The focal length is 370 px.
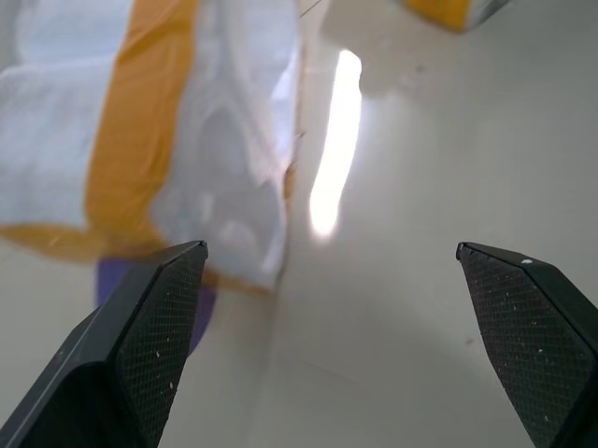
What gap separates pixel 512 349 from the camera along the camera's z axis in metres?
0.08

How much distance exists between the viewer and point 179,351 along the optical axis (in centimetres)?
8.0

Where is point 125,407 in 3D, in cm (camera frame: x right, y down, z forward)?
(-2.8, 3.0, 6.0)

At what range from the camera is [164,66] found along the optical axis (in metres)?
0.15

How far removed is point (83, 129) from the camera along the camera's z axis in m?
0.15

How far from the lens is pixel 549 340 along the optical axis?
6.7cm

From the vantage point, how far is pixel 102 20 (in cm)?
16.8

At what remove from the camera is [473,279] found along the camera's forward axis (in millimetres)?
98

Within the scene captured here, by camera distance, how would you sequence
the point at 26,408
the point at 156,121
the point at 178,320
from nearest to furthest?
the point at 26,408 → the point at 178,320 → the point at 156,121

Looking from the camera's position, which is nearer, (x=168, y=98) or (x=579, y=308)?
(x=579, y=308)

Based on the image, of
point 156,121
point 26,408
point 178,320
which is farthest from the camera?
point 156,121

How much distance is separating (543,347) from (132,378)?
0.07 meters

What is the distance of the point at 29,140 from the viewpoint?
0.15 m

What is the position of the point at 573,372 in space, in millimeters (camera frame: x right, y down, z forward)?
(46, 25, 61)

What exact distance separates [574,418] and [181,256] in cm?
8.2

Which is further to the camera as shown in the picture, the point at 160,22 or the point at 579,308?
the point at 160,22

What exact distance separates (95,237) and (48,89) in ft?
0.24

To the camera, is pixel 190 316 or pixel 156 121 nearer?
pixel 190 316

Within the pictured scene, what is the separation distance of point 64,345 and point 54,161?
0.11 m

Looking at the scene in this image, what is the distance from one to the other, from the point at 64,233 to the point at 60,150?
34 mm

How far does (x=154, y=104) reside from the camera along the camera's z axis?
0.466 feet

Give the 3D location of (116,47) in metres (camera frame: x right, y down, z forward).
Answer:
(-0.078, -0.077, 0.158)

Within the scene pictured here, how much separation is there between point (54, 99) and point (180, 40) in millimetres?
61
